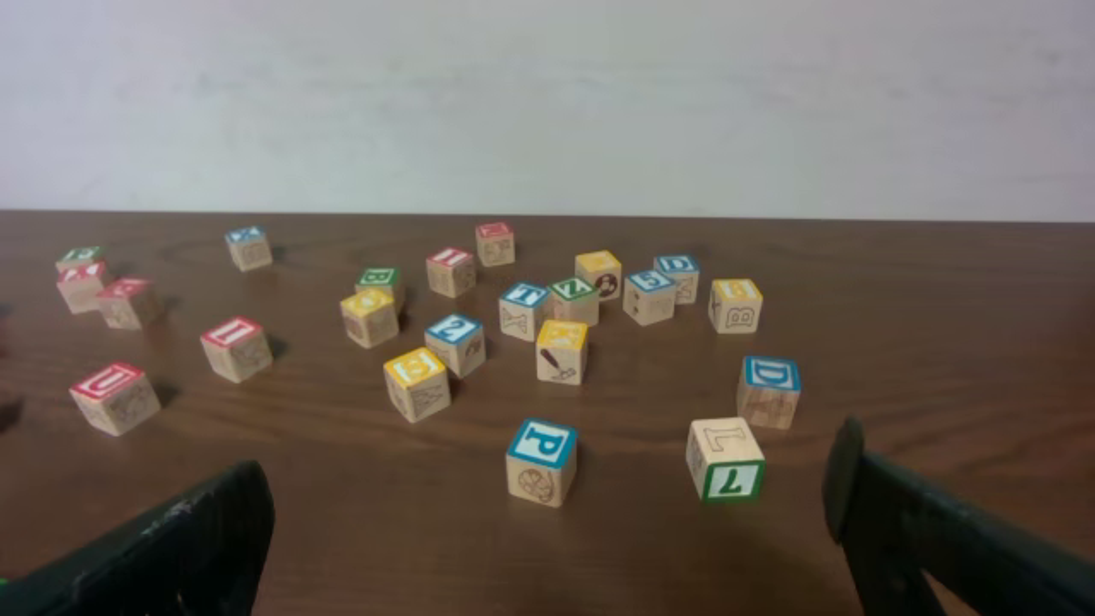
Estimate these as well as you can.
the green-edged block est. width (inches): 1.6
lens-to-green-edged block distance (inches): 10.9
